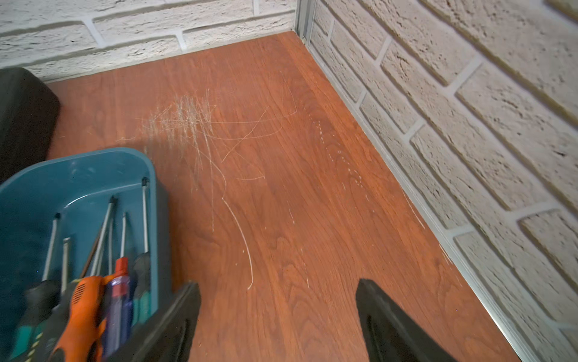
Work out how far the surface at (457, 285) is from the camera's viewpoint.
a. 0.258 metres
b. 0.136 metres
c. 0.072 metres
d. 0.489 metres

a. 0.258 metres

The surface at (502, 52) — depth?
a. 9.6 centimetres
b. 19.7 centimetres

b. 19.7 centimetres

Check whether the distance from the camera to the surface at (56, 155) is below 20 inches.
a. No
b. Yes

b. Yes

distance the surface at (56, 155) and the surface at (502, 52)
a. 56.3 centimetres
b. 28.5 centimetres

a. 56.3 centimetres

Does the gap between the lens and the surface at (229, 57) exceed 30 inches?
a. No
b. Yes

a. No

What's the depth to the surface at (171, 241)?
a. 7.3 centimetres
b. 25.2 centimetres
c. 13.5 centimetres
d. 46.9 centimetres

b. 25.2 centimetres

